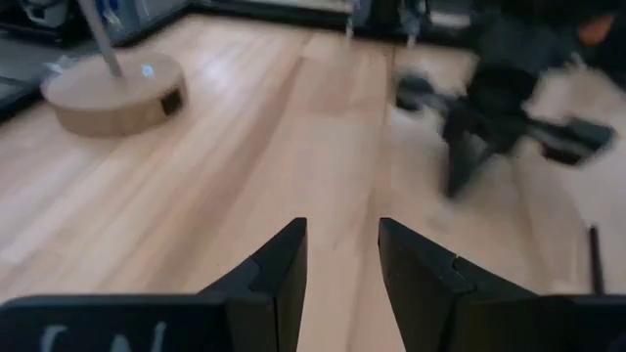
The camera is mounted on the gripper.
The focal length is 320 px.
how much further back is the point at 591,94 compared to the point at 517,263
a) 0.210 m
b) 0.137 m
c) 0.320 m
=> a)
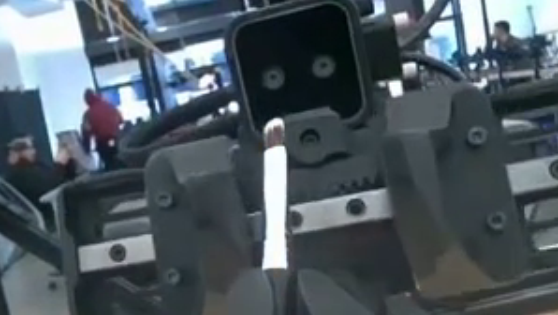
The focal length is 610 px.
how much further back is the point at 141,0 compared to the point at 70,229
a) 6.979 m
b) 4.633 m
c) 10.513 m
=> b)
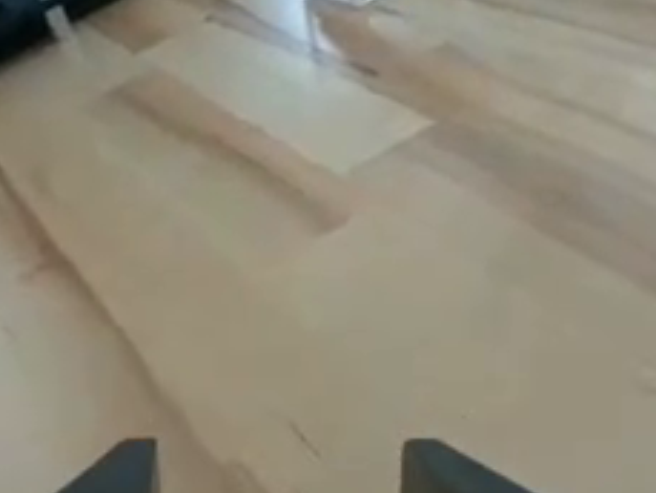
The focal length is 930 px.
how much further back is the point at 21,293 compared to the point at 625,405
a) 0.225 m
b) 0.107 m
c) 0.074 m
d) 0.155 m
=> b)
